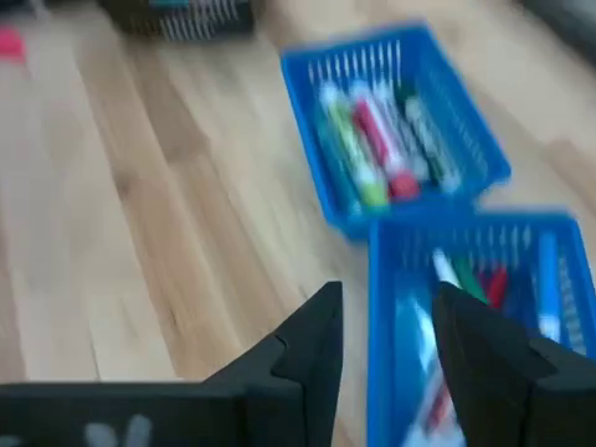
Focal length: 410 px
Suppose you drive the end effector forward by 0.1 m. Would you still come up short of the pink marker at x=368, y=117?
Yes
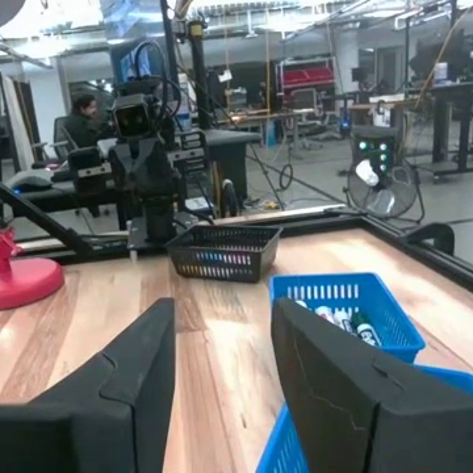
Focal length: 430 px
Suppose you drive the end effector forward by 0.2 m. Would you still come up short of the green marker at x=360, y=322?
Yes
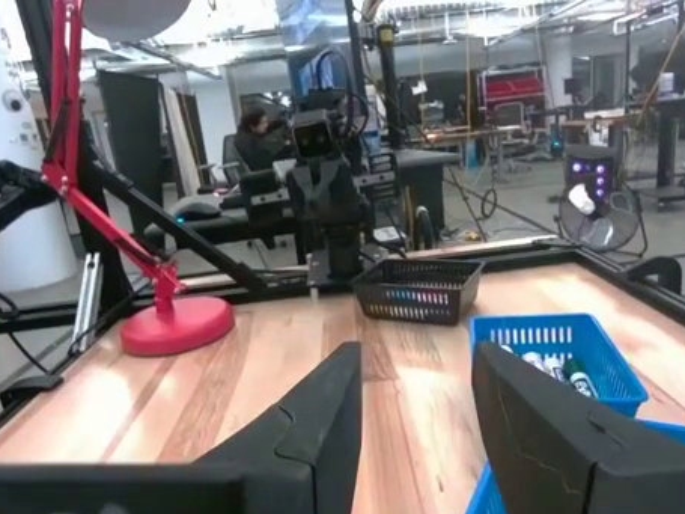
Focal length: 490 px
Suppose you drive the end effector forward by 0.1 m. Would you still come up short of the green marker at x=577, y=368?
Yes
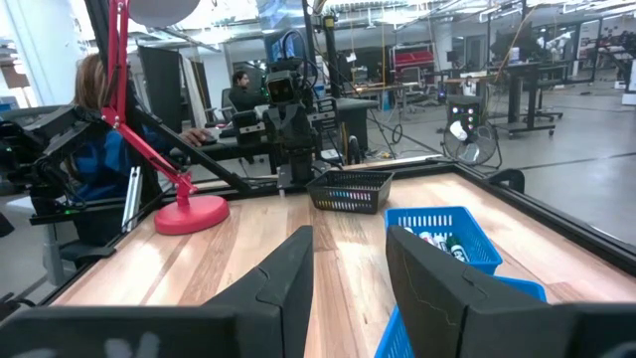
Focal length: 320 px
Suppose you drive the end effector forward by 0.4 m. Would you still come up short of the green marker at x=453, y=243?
No
